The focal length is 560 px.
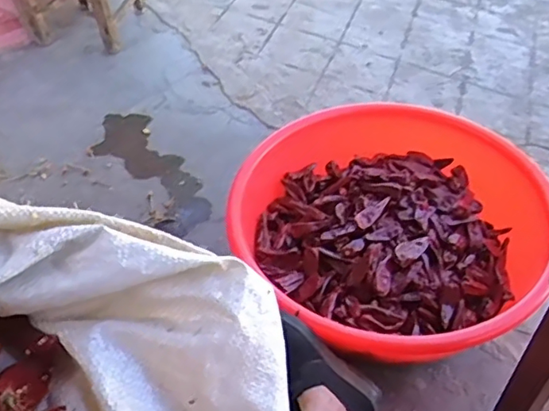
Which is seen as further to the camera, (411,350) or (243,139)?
(243,139)

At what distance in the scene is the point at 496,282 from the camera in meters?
0.934

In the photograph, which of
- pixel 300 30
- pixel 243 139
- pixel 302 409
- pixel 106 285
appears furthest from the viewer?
pixel 300 30

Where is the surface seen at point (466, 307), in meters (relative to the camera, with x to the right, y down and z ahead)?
(0.318, 0.169, 0.914)

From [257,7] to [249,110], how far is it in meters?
0.376

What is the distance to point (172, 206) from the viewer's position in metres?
1.303

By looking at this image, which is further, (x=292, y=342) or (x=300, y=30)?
(x=300, y=30)

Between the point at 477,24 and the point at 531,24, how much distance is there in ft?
0.489

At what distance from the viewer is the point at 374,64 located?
1412 millimetres

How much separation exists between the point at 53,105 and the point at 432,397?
1171 millimetres

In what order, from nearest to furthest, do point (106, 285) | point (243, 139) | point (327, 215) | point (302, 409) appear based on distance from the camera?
1. point (106, 285)
2. point (302, 409)
3. point (327, 215)
4. point (243, 139)

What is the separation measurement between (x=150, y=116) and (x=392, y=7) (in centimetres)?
69.1

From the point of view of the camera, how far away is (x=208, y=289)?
1.293 ft

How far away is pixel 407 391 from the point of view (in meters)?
0.933

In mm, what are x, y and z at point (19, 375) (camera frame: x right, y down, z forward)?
(-175, 117, 398)

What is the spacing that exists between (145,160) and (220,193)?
0.682ft

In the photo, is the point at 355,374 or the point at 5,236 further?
the point at 355,374

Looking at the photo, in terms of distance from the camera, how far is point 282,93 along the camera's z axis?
4.699 feet

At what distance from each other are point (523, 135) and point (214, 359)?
1004 mm

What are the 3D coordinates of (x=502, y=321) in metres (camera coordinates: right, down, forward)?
(0.333, 0.170, 0.804)

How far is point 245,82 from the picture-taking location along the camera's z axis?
1.452m

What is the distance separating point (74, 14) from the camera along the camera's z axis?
1641 millimetres

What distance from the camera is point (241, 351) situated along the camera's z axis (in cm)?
38.4
